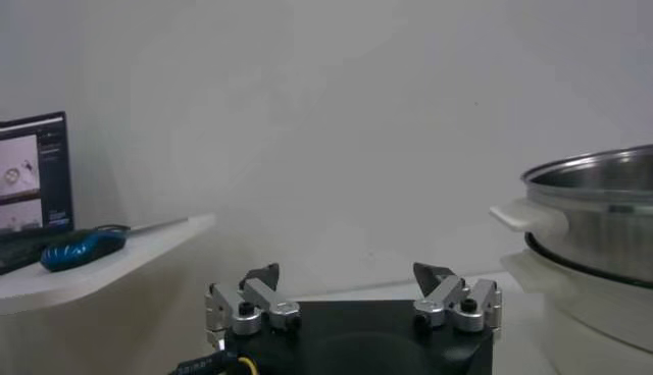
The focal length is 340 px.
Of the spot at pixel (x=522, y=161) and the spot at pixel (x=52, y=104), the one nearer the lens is the spot at pixel (x=522, y=161).
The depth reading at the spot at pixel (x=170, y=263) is 73.5 centimeters.
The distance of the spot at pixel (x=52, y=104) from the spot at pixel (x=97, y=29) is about 19.6 centimeters.
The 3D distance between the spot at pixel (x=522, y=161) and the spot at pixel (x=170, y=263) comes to 74.7 centimeters.
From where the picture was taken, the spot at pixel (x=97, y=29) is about 69.7 centimeters away.
